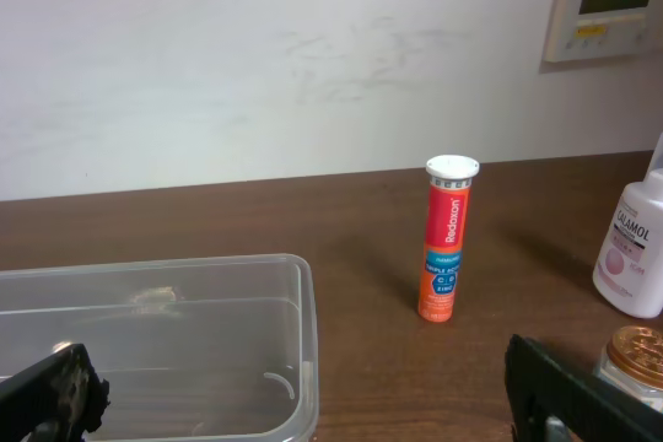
In this photo, which way should my eyes move to go from the orange tube located at (445, 240) to the white bottle located at (636, 246), right or left? right
Would it be wrong to deny that the orange tube located at (445, 240) is to the left of the white bottle located at (636, 246), from the camera's perspective? yes
Suppose the image is mirrored so that its left and right trade places. Is the small gold-lidded jar located at (642, 356) then on the right or left side? left
